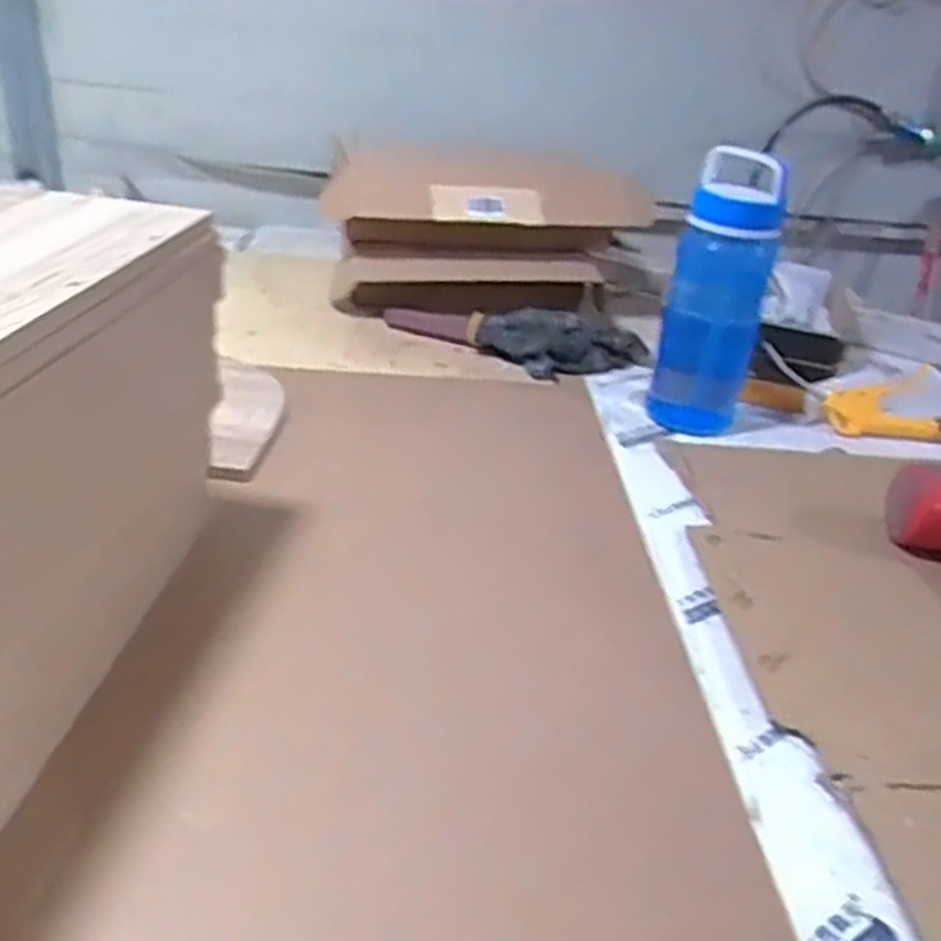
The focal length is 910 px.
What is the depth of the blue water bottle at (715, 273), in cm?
101.1
